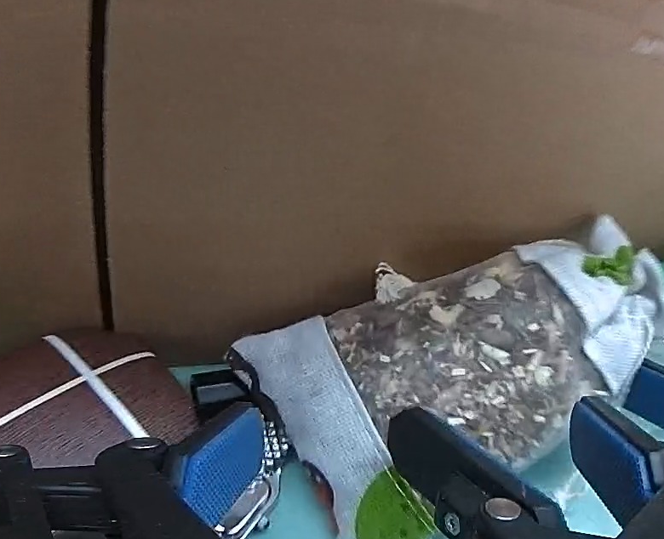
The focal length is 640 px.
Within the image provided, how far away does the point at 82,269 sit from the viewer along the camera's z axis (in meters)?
0.166

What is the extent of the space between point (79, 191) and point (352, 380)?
0.278 ft

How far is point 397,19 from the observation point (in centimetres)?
13.5

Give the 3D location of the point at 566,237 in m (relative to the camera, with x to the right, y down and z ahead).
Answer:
(0.079, -0.011, 0.207)

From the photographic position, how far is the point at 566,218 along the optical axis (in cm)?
20.0

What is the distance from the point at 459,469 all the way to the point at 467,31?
9.8 centimetres

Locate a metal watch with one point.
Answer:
(259,499)

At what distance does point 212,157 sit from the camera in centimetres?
15.1

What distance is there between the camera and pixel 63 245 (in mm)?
158

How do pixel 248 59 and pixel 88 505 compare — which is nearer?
pixel 88 505

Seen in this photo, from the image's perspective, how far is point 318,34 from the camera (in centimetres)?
13.4

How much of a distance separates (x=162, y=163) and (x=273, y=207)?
33mm

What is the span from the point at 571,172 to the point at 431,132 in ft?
0.174

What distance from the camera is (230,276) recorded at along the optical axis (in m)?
0.182

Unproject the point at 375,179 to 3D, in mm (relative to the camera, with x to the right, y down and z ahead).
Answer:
(12, -24, 169)

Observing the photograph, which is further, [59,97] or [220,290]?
[220,290]

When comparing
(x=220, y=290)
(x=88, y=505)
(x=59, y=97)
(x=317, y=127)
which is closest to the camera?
(x=88, y=505)

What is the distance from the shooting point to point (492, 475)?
0.099 meters

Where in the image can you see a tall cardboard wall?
(396,64)
